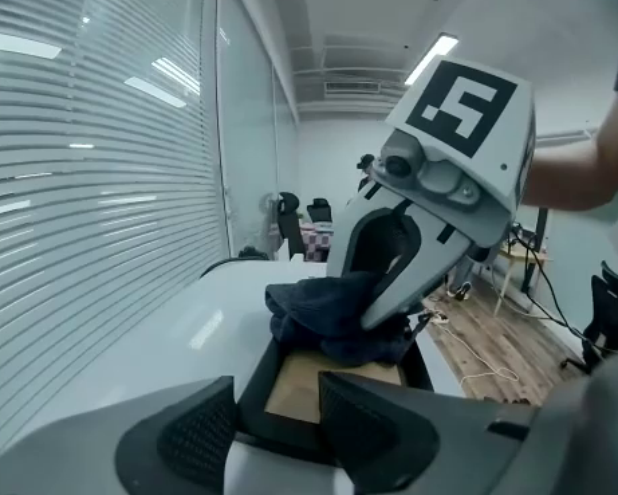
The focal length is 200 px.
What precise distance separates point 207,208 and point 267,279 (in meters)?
0.498

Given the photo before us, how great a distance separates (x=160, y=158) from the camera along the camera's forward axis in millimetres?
412

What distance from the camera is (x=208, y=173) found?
653 millimetres

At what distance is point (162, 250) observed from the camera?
43.5 cm

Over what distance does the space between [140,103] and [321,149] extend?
3.843 m

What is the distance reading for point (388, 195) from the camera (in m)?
0.146

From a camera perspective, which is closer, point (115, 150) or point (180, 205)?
point (115, 150)

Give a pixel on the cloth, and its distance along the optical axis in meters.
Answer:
(325, 309), 0.124 meters

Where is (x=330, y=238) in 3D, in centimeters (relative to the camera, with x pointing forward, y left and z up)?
(216.7, -22.9, 10.1)

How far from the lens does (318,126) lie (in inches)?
145.75

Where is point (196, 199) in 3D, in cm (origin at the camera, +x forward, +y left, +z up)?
(58.7, 35.8, 16.6)

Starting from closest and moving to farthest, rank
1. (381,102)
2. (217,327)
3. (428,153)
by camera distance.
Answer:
(428,153) → (217,327) → (381,102)

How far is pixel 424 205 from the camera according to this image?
12.5cm

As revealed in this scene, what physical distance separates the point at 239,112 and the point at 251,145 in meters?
0.220

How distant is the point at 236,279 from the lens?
30.2 cm

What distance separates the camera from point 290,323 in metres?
0.134

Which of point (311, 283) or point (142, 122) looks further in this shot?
point (142, 122)

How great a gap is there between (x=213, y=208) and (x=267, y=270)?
1.628 ft
